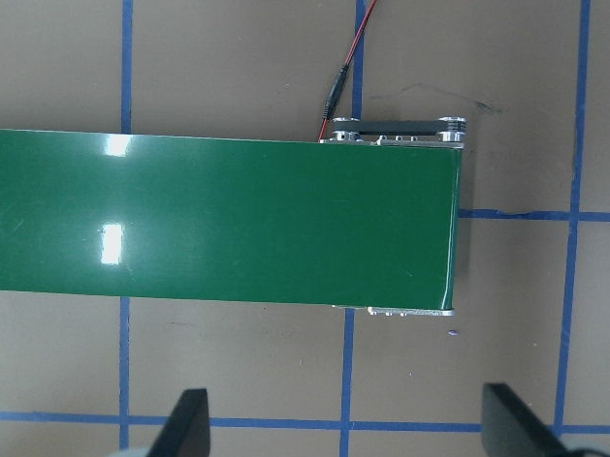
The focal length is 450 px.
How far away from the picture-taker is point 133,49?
46.9cm

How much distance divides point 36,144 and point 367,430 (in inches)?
17.48

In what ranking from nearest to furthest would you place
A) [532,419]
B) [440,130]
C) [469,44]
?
[532,419]
[440,130]
[469,44]

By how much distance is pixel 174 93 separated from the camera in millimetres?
472

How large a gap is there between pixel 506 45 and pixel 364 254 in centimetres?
27.2

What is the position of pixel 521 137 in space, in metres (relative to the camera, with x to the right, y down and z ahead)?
(0.230, -0.097, 0.474)

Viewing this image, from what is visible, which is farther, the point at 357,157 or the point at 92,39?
the point at 92,39

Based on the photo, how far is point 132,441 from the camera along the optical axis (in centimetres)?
50.0

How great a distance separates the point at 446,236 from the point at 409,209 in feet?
0.140

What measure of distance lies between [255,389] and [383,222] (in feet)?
0.781

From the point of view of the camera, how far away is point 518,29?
466mm

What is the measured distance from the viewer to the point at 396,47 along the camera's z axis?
468 mm

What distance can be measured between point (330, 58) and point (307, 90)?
0.132 feet

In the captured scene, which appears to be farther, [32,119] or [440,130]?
[32,119]

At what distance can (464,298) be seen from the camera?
48.6 centimetres

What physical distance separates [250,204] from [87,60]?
24.1cm

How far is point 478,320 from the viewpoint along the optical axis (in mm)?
488

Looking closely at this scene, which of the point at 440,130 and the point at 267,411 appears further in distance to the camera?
the point at 267,411

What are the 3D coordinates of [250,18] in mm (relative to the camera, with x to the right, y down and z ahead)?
(-56, -218, 466)

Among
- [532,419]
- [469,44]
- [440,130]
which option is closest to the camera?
[532,419]

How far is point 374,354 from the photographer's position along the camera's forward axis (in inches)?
19.34

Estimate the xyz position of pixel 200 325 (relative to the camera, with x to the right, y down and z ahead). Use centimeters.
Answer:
(-11.4, 10.6, 49.0)

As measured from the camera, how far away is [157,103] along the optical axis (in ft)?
1.551
